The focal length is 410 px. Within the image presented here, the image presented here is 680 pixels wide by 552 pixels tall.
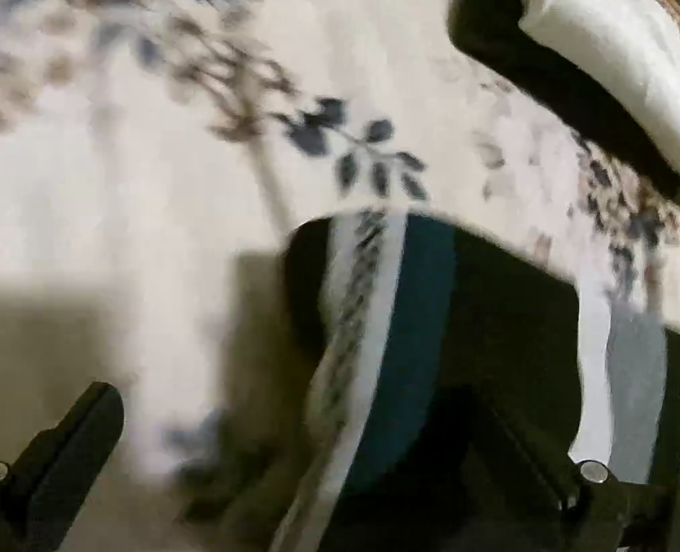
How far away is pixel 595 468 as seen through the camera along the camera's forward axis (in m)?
0.068

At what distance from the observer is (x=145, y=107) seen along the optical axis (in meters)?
0.175

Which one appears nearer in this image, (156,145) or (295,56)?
(156,145)

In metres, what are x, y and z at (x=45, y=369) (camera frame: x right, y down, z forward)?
(-0.116, 0.039, 0.131)

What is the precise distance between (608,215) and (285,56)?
0.818 feet

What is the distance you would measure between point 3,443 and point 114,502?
54 mm

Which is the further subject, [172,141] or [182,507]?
[172,141]

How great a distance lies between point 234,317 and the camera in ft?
0.534

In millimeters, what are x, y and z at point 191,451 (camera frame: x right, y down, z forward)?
(-56, 69, 142)

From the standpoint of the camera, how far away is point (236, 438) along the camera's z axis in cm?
14.9

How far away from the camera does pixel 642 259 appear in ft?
0.840

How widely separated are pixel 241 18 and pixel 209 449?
23.5cm

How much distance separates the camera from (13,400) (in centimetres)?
12.2

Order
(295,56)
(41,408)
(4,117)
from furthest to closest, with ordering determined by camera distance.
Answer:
(295,56), (4,117), (41,408)

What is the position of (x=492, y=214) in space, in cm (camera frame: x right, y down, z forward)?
(8.7, -3.4, 22.1)

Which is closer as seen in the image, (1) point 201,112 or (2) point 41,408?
(2) point 41,408

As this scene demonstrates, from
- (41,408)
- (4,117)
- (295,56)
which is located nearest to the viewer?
(41,408)

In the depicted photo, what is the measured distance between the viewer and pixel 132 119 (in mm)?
171

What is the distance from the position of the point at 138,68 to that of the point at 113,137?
0.047 meters

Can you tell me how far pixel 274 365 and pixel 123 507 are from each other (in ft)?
0.285

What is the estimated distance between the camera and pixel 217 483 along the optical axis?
0.142 meters

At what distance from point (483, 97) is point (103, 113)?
23.5 cm

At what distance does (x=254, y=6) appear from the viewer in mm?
215
